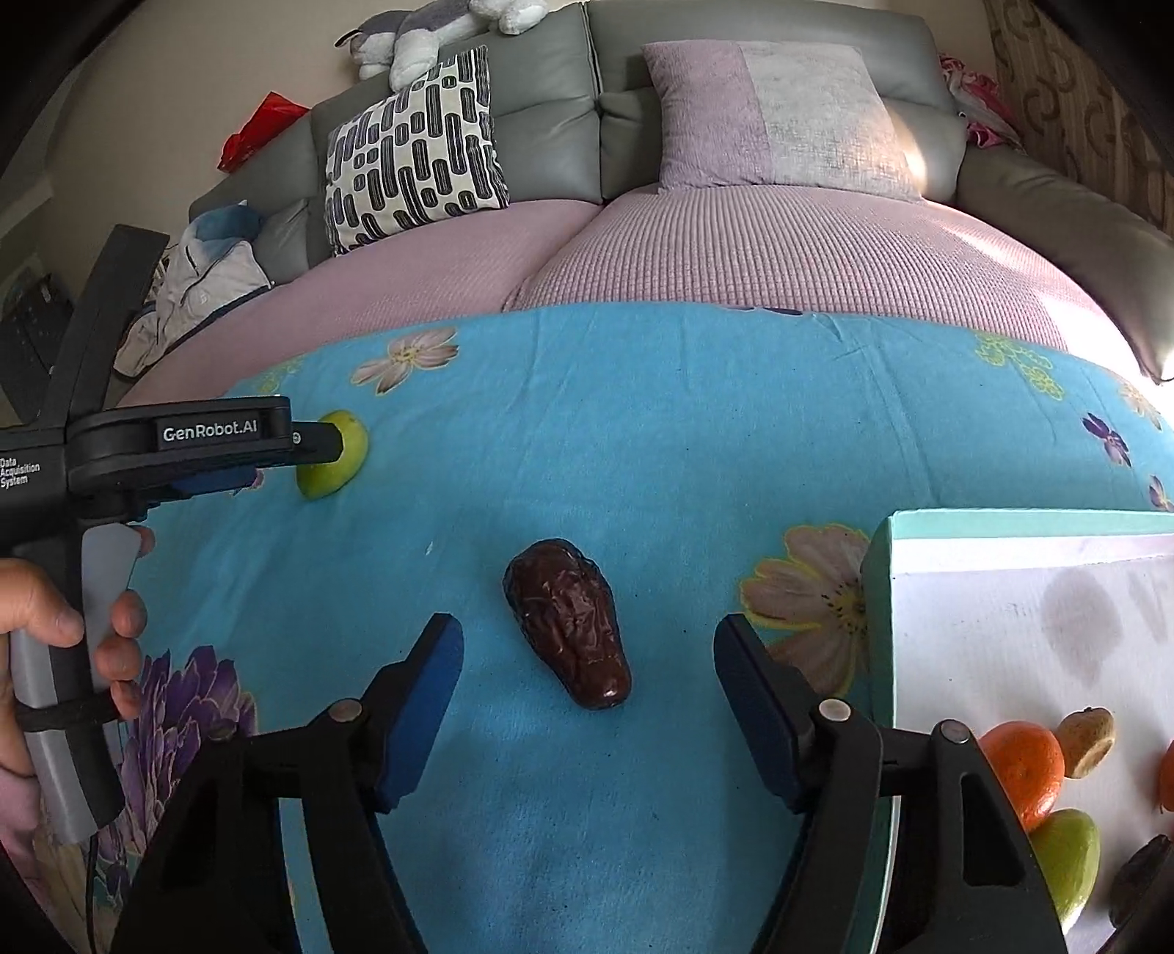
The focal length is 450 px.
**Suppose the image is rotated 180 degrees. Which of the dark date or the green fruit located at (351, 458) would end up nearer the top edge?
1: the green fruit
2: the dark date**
2: the dark date

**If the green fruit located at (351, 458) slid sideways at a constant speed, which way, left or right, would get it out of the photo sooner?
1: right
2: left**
2: left

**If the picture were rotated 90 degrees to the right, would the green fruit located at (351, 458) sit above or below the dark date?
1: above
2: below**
1: above

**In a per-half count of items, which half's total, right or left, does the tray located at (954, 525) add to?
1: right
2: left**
1: right

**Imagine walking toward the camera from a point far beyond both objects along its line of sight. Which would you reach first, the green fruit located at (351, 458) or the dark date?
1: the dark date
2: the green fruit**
2: the green fruit

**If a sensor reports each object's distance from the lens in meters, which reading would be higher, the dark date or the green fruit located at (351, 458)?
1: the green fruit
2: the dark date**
1: the green fruit

